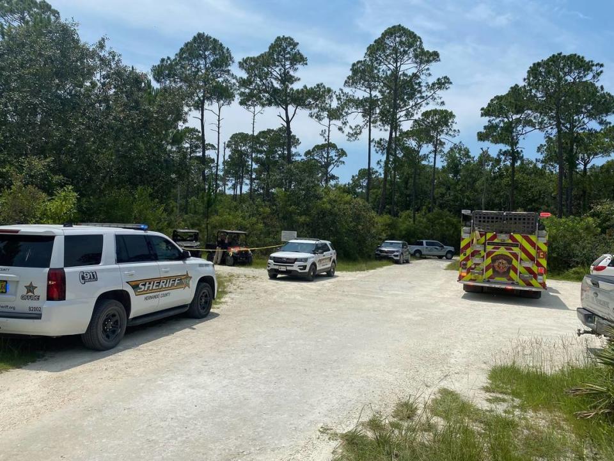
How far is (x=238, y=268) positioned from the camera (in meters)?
22.1

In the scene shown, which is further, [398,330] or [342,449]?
[398,330]

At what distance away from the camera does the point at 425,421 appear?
464cm

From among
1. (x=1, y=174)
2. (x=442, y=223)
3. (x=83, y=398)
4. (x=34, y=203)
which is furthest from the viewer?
(x=442, y=223)

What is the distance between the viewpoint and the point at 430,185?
6644 centimetres

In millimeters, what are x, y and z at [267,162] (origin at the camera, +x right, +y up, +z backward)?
(-5350, 9264, -63469)

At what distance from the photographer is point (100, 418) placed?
15.2ft

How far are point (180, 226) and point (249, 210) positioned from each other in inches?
172

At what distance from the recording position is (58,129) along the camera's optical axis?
800 inches

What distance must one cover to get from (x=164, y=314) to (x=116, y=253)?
1624 millimetres

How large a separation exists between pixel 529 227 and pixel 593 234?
16375 millimetres

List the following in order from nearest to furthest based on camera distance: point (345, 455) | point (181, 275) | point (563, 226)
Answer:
point (345, 455) < point (181, 275) < point (563, 226)

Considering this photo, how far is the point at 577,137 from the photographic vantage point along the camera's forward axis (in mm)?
39906

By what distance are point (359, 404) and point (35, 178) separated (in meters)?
16.9

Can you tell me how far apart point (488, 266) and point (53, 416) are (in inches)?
523

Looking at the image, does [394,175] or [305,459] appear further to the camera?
[394,175]

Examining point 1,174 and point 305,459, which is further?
point 1,174

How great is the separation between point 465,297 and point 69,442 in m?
13.4

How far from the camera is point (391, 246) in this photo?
34.1 metres

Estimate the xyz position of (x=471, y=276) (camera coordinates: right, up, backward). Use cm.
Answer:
(535, -149, -1516)

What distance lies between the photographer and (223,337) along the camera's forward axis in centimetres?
830

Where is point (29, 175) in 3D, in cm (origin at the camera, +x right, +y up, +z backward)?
(-1029, 203, -1731)

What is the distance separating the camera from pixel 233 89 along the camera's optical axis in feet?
134
